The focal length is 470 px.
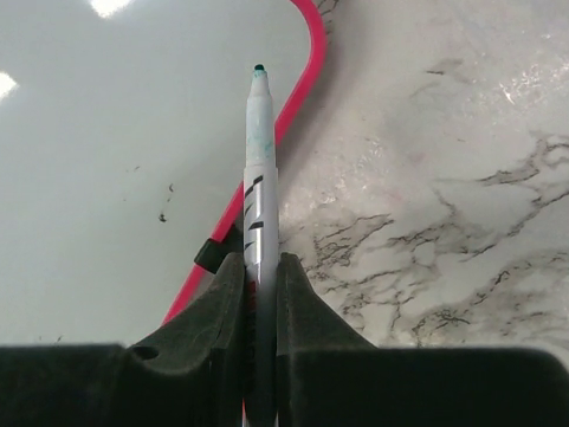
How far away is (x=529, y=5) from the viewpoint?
0.18m

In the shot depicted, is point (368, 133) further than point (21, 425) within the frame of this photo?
Yes

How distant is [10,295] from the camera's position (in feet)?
0.72

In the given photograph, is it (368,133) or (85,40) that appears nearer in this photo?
(85,40)

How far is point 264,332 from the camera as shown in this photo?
116mm

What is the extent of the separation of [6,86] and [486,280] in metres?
0.21

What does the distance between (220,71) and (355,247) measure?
0.10m

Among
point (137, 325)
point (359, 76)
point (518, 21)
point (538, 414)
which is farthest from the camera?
point (137, 325)

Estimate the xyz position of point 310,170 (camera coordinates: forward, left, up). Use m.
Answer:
(0.220, -0.012, 0.020)

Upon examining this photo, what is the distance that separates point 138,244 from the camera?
0.695 feet

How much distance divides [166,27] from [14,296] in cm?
14.5

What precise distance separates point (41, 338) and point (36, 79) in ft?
0.41

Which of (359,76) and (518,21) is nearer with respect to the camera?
(518,21)

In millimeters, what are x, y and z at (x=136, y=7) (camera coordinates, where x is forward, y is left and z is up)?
(175, 57, 79)

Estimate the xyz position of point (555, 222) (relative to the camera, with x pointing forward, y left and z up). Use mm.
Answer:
(180, -106, -4)

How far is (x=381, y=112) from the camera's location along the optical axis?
0.20m

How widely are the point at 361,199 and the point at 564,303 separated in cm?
9.1

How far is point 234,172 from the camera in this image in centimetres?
20.0

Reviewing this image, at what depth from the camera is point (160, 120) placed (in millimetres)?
190

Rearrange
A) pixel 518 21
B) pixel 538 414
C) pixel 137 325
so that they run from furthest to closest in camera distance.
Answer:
1. pixel 137 325
2. pixel 518 21
3. pixel 538 414

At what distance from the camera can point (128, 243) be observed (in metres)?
0.21

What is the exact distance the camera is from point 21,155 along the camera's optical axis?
0.20 m

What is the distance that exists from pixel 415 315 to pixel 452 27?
0.12 meters
